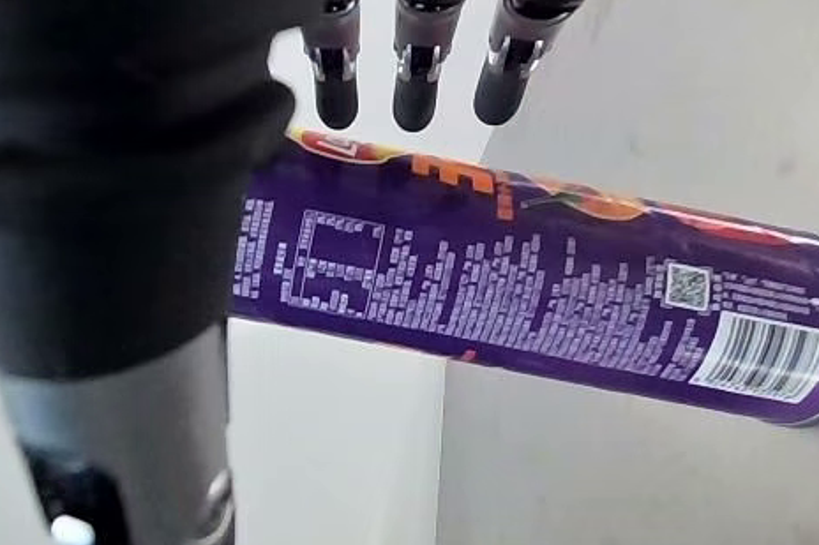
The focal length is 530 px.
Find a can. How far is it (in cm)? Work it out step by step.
Position in the image: (472, 263)
Endpoints: (540, 374), (577, 185)
Span in the image = √((577 - 540)² + (374 - 185)²) = 193 px
Physical span ≈ 5.8 cm
Depth = focal length × physical span / span in the image = 530 × 5.8 / 193 = 15.9 cm
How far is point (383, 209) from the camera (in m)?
0.15
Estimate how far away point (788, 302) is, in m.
0.15
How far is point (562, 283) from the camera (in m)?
0.15
